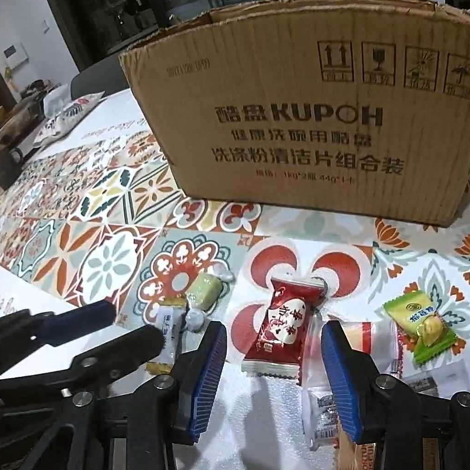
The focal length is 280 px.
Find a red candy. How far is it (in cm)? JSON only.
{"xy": [275, 353], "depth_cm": 15.1}
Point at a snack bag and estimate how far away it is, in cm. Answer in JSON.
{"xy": [413, 309], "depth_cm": 15.4}
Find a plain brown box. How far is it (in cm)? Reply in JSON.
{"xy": [372, 86], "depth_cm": 12.0}
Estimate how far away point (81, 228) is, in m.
0.283
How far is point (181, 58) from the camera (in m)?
0.132
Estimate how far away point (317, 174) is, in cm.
18.7
